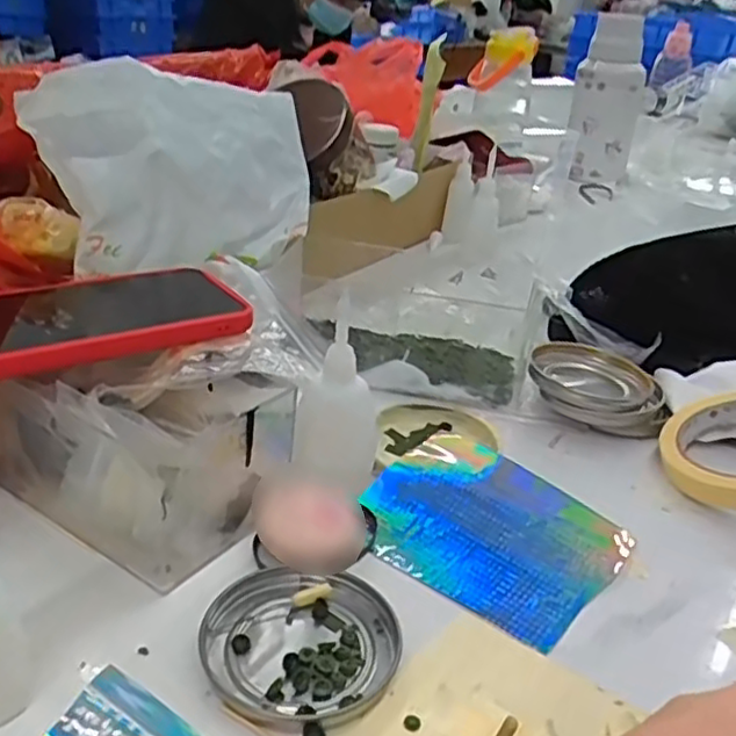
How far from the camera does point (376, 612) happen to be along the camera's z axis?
0.331m

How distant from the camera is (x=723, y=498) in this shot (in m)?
0.412

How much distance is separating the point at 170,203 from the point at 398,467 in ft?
0.711

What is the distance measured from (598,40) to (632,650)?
99.5 cm

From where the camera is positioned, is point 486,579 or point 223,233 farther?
point 223,233

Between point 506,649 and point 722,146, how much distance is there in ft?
5.560

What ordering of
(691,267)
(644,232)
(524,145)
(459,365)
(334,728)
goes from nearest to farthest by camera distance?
(334,728) → (459,365) → (691,267) → (524,145) → (644,232)

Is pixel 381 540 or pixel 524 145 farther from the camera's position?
pixel 524 145

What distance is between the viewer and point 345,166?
688 mm

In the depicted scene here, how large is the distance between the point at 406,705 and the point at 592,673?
0.080 m

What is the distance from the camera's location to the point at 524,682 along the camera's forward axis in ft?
1.018

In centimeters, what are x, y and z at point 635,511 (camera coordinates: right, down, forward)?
(14.7, 7.9, 41.6)

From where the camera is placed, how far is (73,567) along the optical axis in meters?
0.343

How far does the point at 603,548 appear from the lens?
0.376 m

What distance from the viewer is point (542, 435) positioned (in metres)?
0.479

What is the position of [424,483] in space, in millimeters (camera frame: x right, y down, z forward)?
(30, 62, 408)

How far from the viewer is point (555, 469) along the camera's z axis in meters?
0.440

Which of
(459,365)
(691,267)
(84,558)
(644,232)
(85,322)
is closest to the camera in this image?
(84,558)

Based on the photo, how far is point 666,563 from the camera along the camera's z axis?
1.247ft

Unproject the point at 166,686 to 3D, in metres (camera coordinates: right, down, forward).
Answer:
(-0.078, 0.123, 0.293)

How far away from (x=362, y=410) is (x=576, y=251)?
0.696 meters

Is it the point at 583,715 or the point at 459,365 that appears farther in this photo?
the point at 459,365

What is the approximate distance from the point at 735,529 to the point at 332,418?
0.227m
